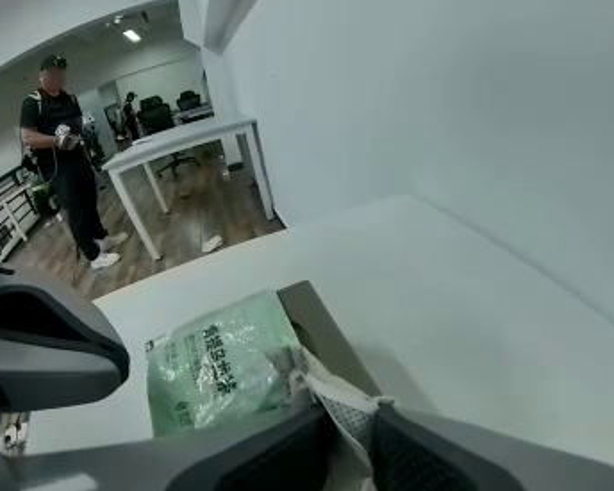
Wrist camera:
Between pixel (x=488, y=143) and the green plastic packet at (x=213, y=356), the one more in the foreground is the green plastic packet at (x=213, y=356).
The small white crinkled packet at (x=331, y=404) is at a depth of 0.092 m.
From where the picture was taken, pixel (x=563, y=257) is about 0.213 m away.
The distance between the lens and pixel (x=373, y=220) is 0.396 m.
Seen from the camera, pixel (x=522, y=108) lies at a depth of 0.219 m.
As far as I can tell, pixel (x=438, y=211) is 0.386 m from the camera.
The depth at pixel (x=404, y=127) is 0.423 m.
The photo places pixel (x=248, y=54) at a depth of 1.385 m.
